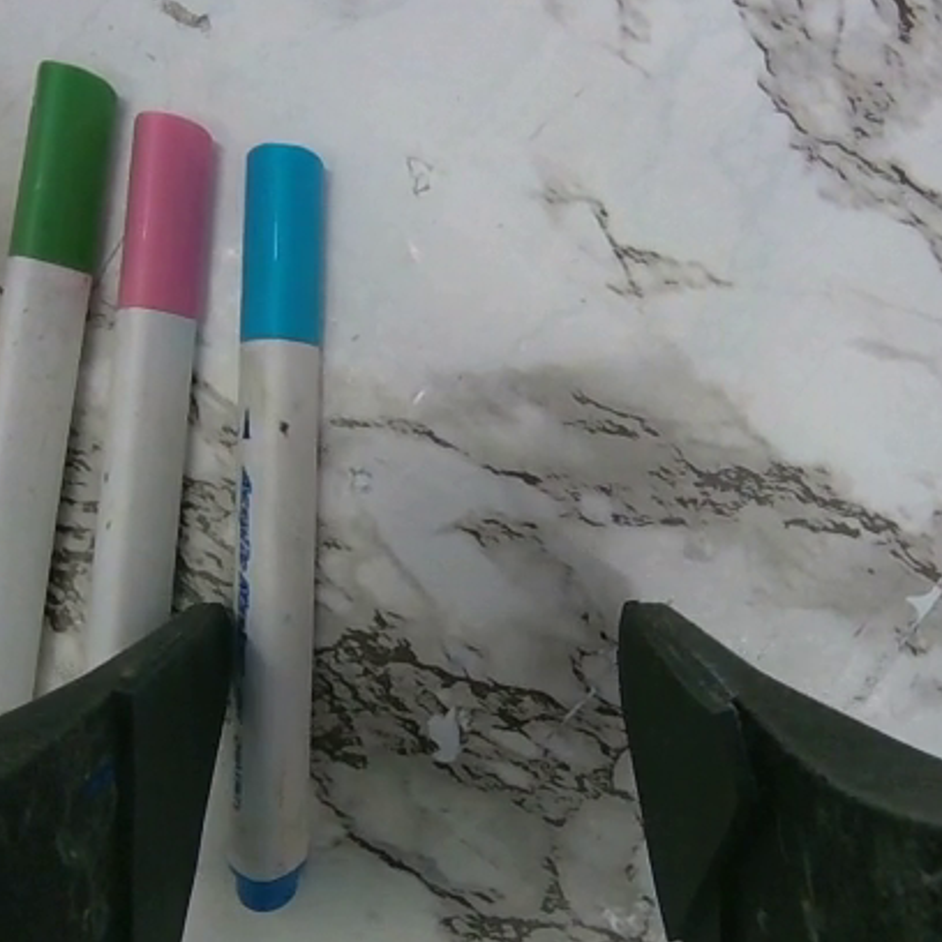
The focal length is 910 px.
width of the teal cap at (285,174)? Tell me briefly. It's about 0.5 inches across.
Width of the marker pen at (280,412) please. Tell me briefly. I'd put it at 0.5 inches.
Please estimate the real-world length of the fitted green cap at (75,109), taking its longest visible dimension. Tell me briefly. It measures roughly 1.2 inches.
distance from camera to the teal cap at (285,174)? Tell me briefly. Roughly 5.5 inches.
